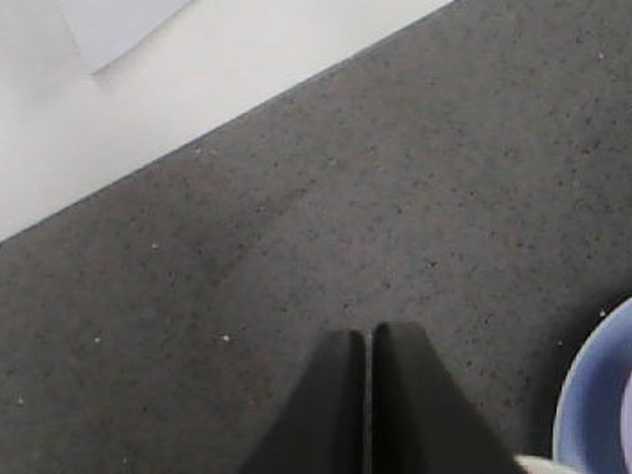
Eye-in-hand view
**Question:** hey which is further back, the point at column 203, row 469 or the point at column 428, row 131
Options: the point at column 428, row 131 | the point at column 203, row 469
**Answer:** the point at column 428, row 131

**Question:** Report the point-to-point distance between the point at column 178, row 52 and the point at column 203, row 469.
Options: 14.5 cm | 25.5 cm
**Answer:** 25.5 cm

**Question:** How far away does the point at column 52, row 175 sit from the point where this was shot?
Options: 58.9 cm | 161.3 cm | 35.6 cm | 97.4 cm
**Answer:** 58.9 cm

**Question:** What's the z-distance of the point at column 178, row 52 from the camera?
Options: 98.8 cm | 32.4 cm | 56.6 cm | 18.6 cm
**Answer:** 56.6 cm

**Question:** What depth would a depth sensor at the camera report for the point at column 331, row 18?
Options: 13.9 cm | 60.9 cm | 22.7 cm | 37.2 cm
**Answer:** 60.9 cm

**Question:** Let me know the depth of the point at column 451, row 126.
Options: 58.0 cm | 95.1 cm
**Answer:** 58.0 cm

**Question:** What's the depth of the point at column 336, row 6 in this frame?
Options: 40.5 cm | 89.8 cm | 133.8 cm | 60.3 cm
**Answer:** 60.3 cm

